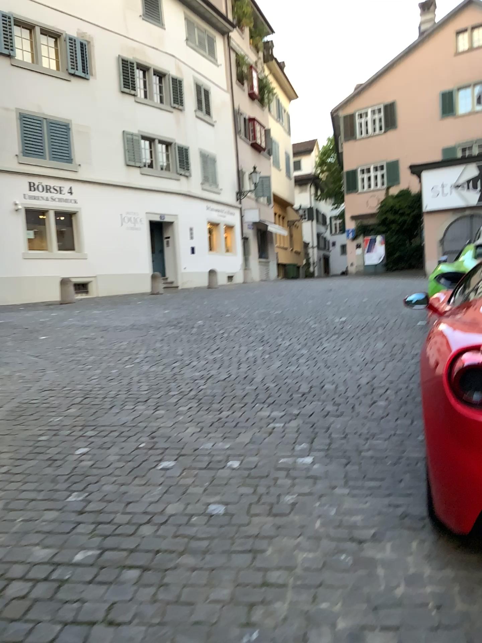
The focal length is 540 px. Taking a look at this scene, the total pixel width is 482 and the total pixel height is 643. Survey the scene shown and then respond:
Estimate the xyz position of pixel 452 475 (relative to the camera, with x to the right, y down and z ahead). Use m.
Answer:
(0.77, 0.58, 1.95)

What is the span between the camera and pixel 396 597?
1.98 metres

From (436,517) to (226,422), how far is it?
7.19 ft

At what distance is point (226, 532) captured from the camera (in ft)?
8.26

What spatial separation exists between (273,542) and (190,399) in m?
2.54

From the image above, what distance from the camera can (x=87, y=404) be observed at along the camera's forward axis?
486 cm

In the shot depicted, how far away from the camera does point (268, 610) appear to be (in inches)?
77.0

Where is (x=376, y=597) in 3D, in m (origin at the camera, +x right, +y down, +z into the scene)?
(0.51, 1.05, 1.98)

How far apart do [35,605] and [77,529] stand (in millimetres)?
550

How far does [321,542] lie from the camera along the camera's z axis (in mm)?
2381

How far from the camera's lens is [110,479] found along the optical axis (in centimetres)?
321

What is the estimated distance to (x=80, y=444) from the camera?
385 cm

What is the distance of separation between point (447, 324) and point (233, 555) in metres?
1.34

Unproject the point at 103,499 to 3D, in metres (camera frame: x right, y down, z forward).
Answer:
(-0.75, 1.02, 2.94)

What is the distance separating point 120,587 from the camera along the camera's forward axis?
2148 mm

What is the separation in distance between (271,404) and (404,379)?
1.33 metres

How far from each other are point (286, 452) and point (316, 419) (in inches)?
27.0

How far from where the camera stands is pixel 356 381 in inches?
197
